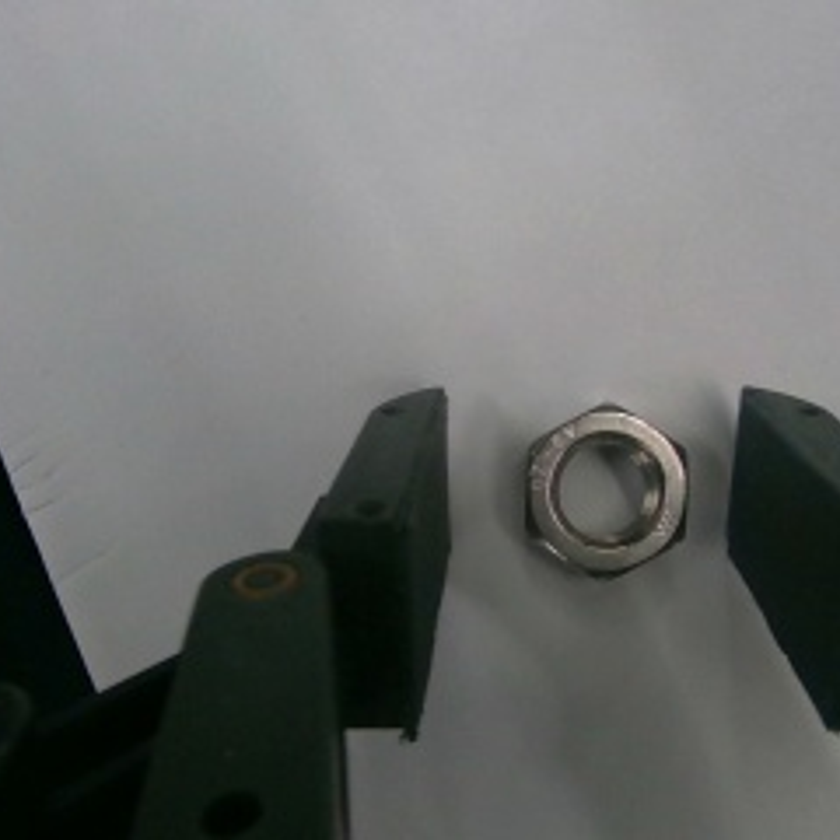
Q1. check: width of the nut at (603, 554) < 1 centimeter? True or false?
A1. False

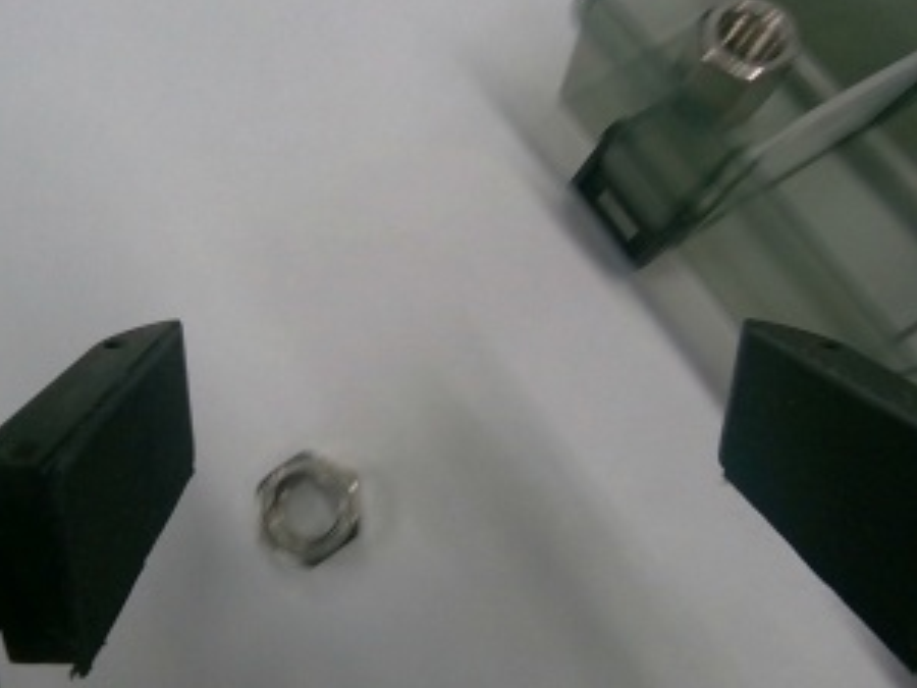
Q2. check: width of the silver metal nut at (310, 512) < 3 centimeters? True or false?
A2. True

